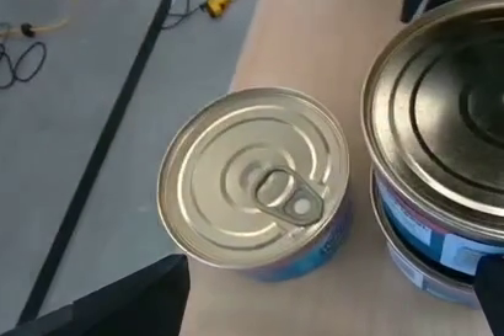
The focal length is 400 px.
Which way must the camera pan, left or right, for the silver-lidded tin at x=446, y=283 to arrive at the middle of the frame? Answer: right
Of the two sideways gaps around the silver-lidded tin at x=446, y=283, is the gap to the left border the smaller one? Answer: no
